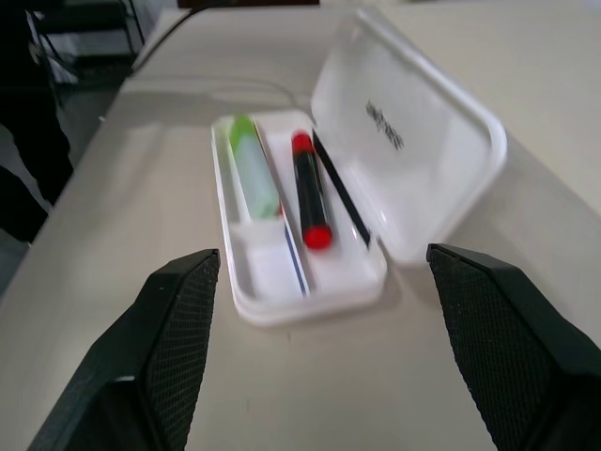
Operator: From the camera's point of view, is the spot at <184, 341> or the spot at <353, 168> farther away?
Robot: The spot at <353, 168>
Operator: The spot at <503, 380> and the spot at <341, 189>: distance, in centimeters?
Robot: 19.7 cm
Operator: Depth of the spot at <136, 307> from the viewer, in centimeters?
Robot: 6.8 cm
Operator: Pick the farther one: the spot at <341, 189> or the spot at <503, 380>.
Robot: The spot at <341, 189>
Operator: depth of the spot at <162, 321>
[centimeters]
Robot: 6.4 cm
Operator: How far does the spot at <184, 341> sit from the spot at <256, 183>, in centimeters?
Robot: 18.6 cm
